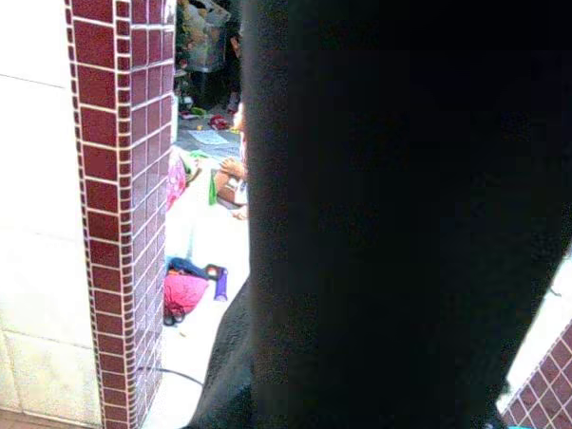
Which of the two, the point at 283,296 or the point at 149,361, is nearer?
the point at 283,296

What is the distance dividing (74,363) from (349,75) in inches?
33.28

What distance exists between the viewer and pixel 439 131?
54mm

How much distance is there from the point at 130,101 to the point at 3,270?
396 mm

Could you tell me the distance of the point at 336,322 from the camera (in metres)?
0.07

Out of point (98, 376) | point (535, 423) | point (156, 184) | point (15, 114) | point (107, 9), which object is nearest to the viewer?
point (107, 9)

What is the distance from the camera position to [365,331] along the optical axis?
0.07m

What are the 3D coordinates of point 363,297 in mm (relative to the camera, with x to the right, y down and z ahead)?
(13, 13, 63)

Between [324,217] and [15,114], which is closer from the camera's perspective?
[324,217]

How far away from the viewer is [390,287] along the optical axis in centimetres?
6.1

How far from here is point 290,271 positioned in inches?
2.57

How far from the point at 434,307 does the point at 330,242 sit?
0.066 ft

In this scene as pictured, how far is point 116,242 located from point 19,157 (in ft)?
0.57

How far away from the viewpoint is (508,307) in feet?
0.21

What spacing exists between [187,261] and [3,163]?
0.74 meters

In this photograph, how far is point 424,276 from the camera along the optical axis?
2.38 inches

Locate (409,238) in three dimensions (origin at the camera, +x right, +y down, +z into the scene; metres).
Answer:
(0.019, 0.004, 0.058)

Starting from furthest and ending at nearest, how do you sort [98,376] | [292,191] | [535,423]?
[535,423] → [98,376] → [292,191]

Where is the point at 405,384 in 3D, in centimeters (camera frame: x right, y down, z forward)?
(2.1, 3.1, 6.9)

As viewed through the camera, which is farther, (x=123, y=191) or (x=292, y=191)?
(x=123, y=191)

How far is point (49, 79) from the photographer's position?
18.72 inches

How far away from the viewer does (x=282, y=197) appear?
0.06 m

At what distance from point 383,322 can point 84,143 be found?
1.731 ft
